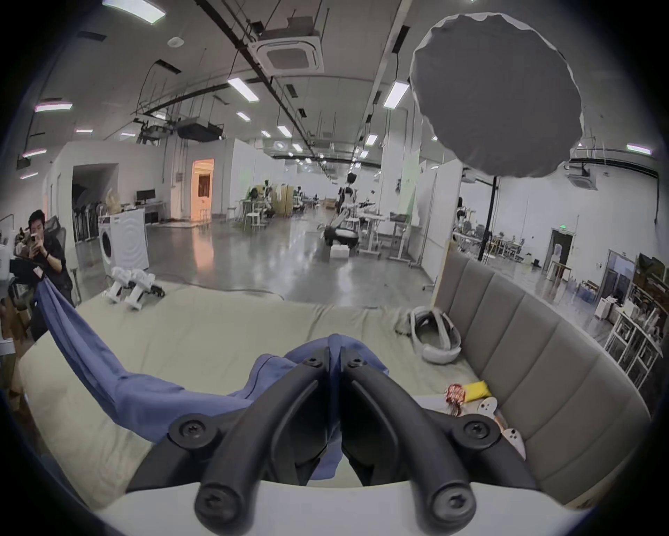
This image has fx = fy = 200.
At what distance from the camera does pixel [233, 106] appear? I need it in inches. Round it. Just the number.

186

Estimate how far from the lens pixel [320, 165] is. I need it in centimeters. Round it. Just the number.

664

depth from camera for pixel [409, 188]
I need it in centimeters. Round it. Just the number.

355

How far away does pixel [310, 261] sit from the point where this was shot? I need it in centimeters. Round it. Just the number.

318

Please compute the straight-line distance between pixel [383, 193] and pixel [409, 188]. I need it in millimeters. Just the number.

2055

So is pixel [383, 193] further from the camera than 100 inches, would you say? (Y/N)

Y

